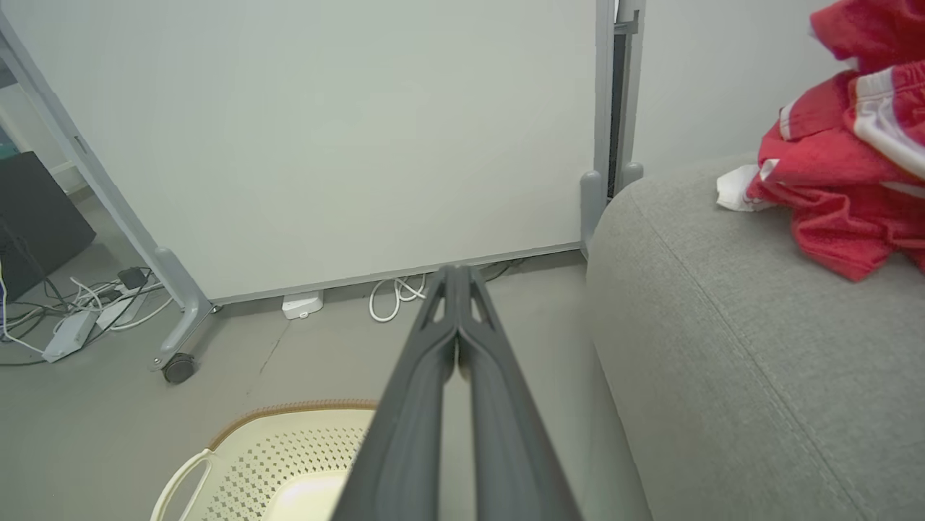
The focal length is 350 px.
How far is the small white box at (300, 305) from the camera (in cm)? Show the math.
Actual span ≈ 9.8 cm
Edge pixels: (282, 309), (322, 302)
Span in the image = √((322 − 282)² + (309 − 302)²) = 41 px
Distance = focal length × actual span ÷ span in the image = 350 × 9.8 ÷ 41 = 83.7 cm
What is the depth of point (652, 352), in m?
0.30
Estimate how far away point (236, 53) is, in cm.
56.6
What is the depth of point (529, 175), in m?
0.69
